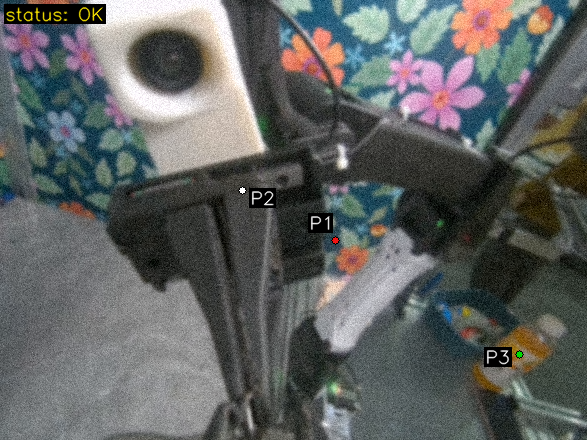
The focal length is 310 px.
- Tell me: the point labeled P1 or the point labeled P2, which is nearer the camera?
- The point labeled P2
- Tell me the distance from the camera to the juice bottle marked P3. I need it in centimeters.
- 63.6 centimetres
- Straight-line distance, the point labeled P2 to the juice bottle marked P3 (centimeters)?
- 74.1 centimetres
